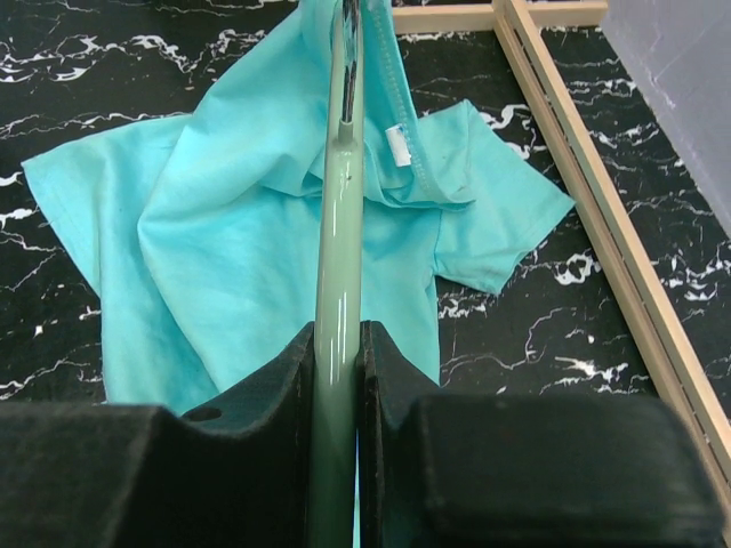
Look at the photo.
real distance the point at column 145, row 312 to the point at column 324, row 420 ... 24 centimeters
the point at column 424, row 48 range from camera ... 47 centimeters
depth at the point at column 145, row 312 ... 30 centimeters
